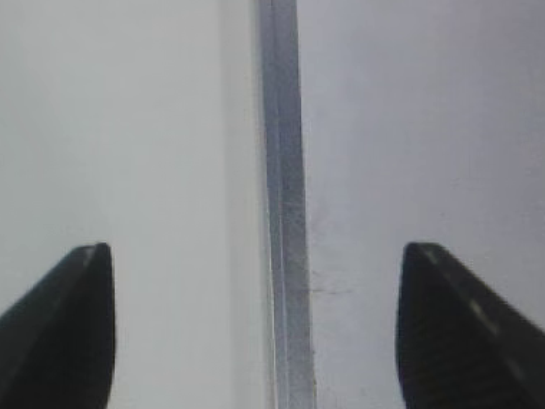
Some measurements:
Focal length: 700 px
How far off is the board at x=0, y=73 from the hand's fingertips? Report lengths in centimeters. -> roughly 20.7 cm
